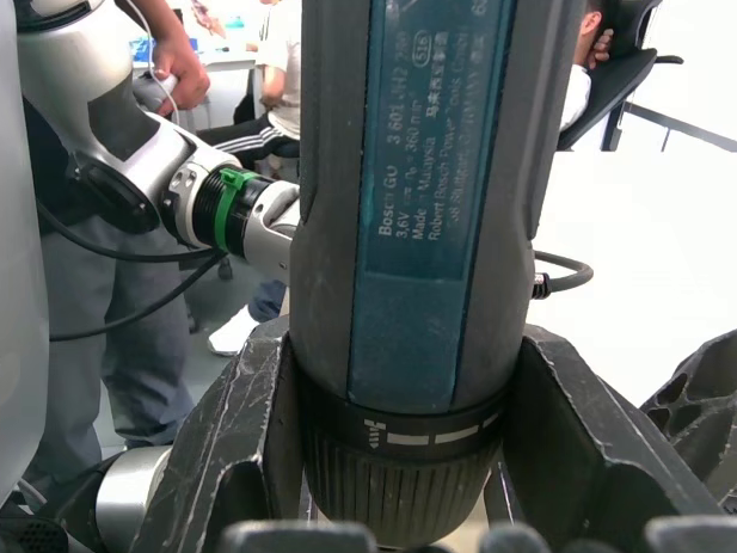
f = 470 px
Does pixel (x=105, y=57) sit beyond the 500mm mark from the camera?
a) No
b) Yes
a) No
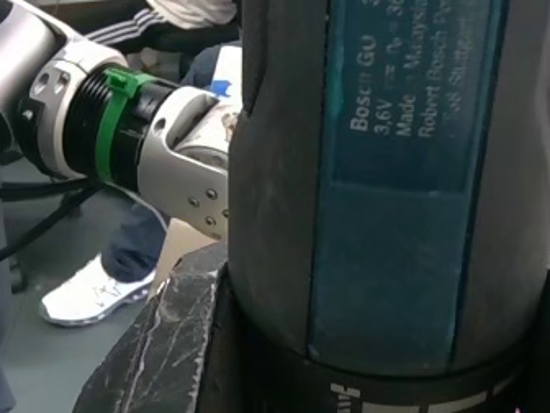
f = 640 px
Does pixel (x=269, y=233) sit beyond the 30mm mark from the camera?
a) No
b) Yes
b) Yes
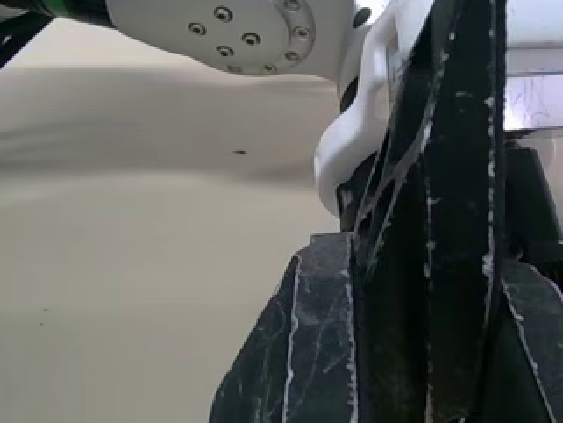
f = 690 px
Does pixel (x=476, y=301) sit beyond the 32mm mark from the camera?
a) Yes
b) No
a) Yes
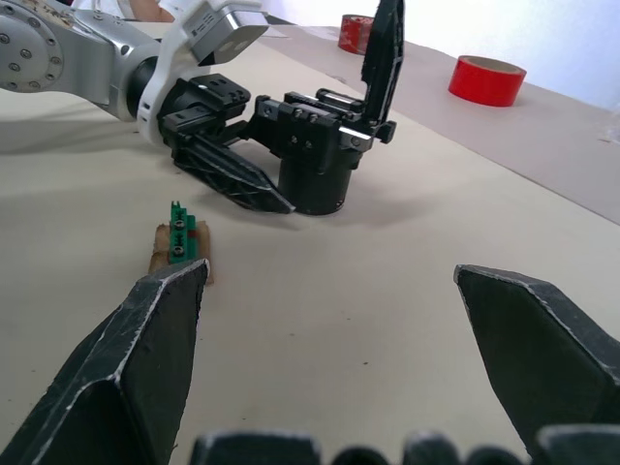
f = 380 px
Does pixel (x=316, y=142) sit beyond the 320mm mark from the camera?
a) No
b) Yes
a) No
